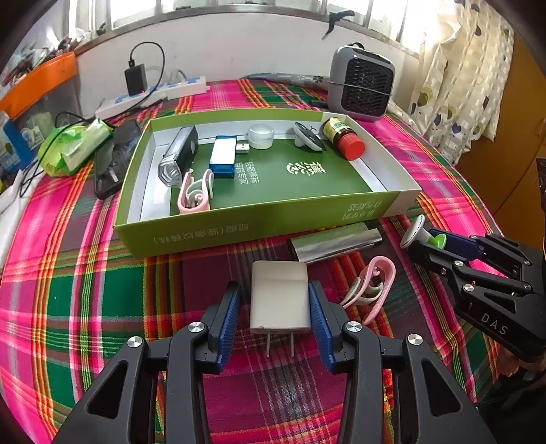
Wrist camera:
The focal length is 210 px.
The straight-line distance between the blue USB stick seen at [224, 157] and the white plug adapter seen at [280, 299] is 4.9 in.
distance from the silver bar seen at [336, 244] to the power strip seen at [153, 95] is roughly 16.9 in
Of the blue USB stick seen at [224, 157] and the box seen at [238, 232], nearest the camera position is the box.
